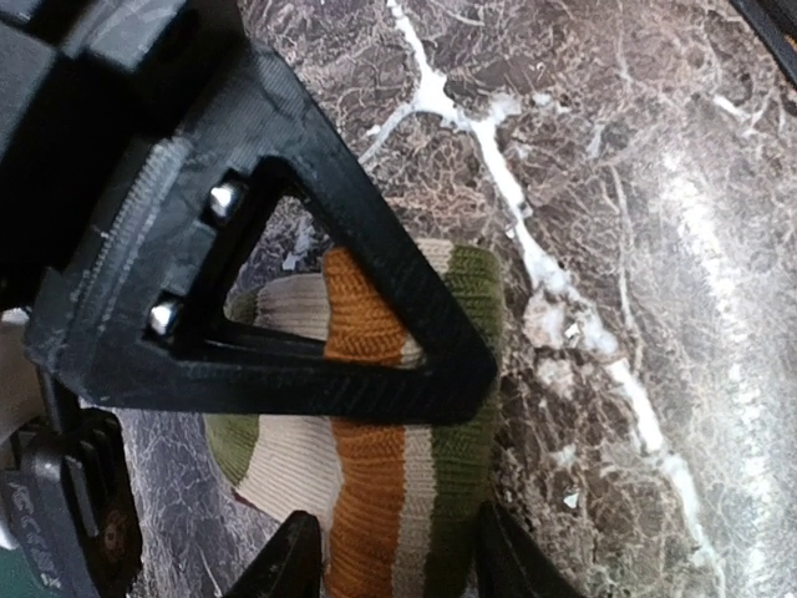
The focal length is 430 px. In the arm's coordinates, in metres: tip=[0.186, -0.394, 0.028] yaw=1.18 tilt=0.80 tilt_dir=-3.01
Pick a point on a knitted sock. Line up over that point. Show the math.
Knitted sock: at (405, 503)
Spot straight below the gripper: (397, 527)
Offset right in the picture ≈ 0.006 m
Offset up in the picture ≈ 0.008 m
Picture right, in the arm's axes = (cos(yaw), sin(yaw)) = (cos(1.18), sin(1.18)) = (0.381, 0.925)
Picture up, in the arm's axes = (-sin(yaw), cos(yaw)) = (-0.925, 0.381)
Move = offset right × picture right + offset up × picture up = 0.006 × (0.381, 0.925) + 0.008 × (-0.925, 0.381) = (-0.005, 0.009) m
Target = tip + move = (0.186, -0.394) + (-0.005, 0.009) = (0.181, -0.385) m
Distance to move = √((-0.005)² + 0.009²) = 0.010 m
Lined up before moving (within 0.02 m)? 0.010 < 0.02, so yes
